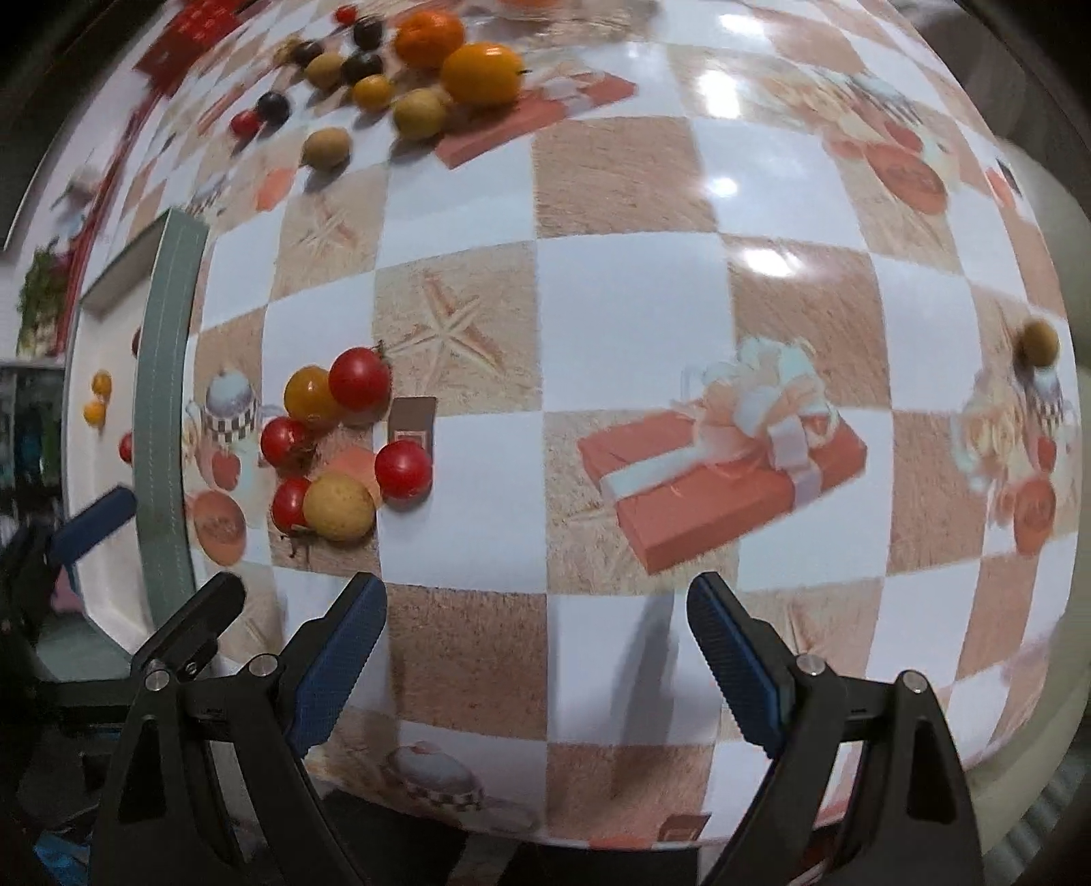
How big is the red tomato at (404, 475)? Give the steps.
Physical size ~ 2.0 cm
Opposite edges: (398, 440), (408, 498)
Size in the image = sqrt((408 - 398)**2 + (498 - 440)**2) = 59 px
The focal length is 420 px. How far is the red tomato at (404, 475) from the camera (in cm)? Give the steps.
Depth = focal length * physical size / size in the image = 420 * 2.0 / 59 = 14.2 cm
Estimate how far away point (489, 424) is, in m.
0.144
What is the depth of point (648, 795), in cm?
13.2
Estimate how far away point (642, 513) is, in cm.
13.5
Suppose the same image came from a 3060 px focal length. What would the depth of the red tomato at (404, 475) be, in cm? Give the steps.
Depth = focal length * physical size / size in the image = 3060 * 2.0 / 59 = 103.7 cm
